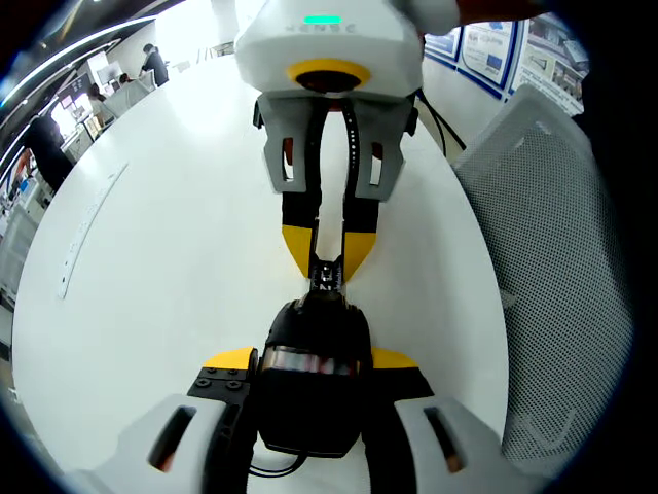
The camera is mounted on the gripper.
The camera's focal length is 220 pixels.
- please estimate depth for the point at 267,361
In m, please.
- 0.073 meters
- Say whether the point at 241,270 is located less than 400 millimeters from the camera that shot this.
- yes
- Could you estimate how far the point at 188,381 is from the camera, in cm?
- 12.4 centimeters
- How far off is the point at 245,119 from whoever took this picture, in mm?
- 309 millimeters
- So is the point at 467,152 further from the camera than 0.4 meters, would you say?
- no
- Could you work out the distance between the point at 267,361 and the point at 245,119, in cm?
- 37.4 centimeters
